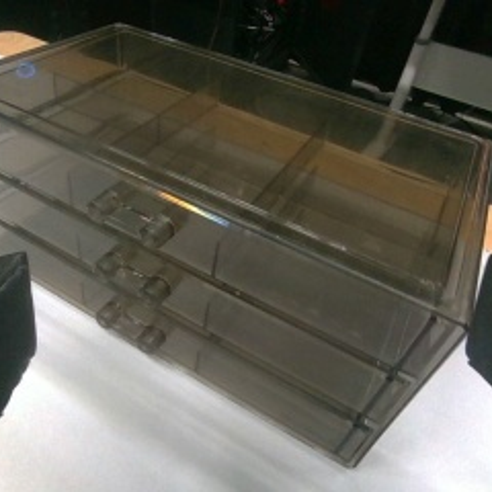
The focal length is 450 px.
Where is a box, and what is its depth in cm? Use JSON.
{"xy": [249, 214], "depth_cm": 15.3}
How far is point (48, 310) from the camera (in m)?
0.240
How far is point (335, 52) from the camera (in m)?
1.588
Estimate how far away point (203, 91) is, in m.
0.266
